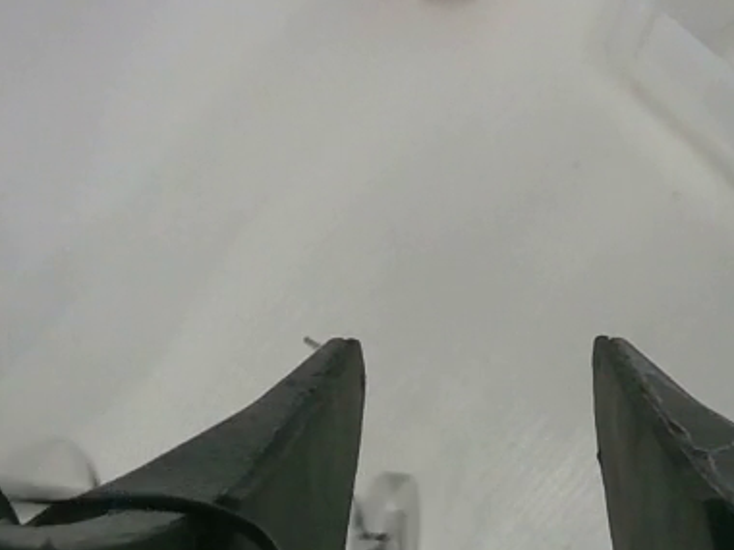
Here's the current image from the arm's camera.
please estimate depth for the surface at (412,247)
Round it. 35 cm.
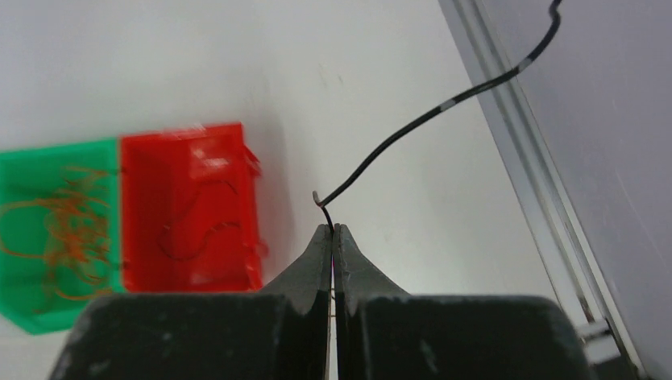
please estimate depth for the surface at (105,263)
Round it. 38 cm.
